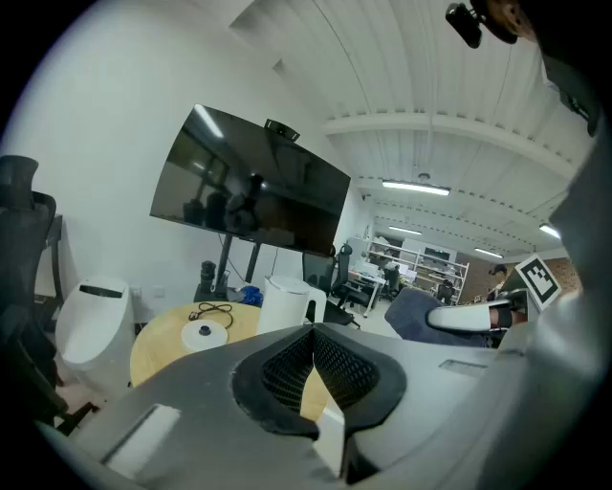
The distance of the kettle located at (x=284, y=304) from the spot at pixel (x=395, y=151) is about 278cm.
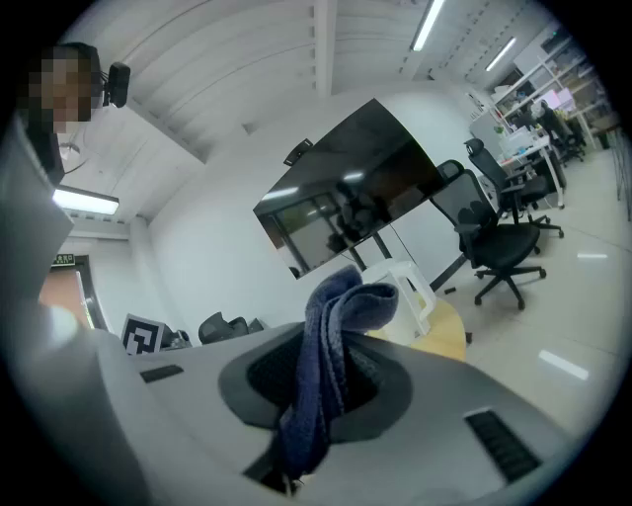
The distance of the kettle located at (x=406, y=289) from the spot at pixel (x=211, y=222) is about 187cm.
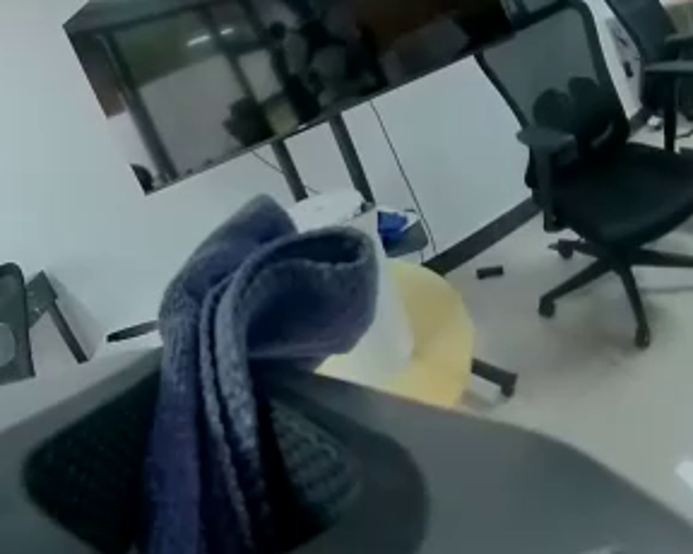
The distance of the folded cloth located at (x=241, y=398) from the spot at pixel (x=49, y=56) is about 167cm.
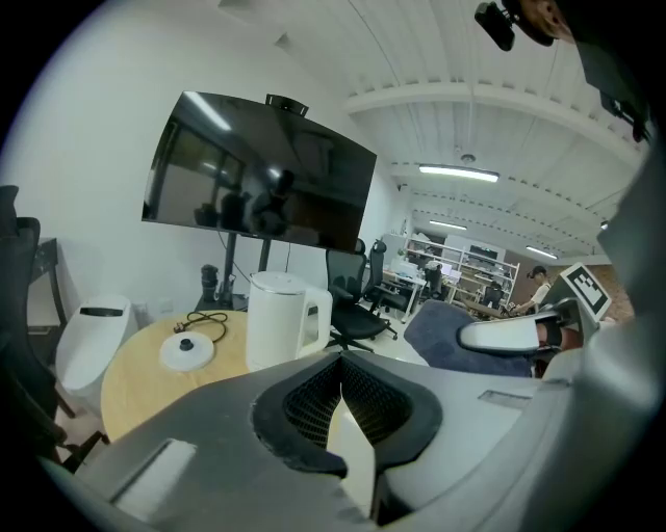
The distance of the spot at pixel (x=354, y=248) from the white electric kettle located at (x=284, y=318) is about 80cm.
